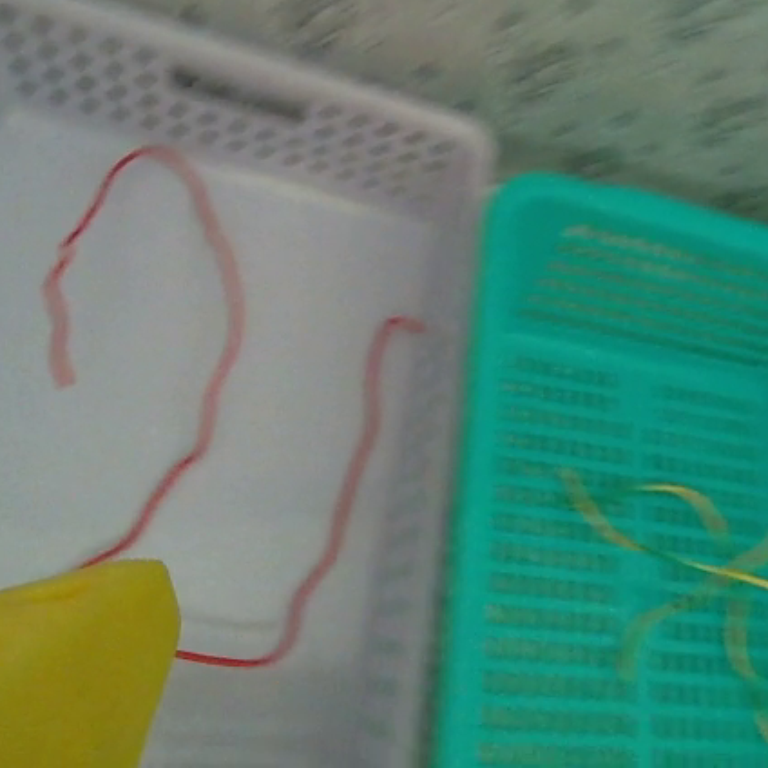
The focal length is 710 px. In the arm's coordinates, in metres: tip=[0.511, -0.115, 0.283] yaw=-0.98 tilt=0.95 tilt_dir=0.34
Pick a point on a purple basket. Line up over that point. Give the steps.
Purple basket: at (428, 134)
Spot straight below the gripper: (308, 661)
Offset right in the image ≈ 0.025 m
Offset up in the image ≈ 0.246 m
Image right, in the arm's axes = (cos(yaw), sin(yaw)) = (cos(-0.98), sin(-0.98)) = (0.557, -0.830)
Image up, in the arm's axes = (-sin(yaw), cos(yaw)) = (0.830, 0.557)
Move = offset right × image right + offset up × image up = 0.025 × (0.557, -0.830) + 0.246 × (0.830, 0.557) = (0.218, 0.116) m
New position = tip + move = (0.511, -0.115) + (0.218, 0.116) = (0.729, 0.001) m
Distance to move = √(0.218² + 0.116²) = 0.247 m
Lined up to begin with (within 0.02 m)? 0.247 ≥ 0.02, so no
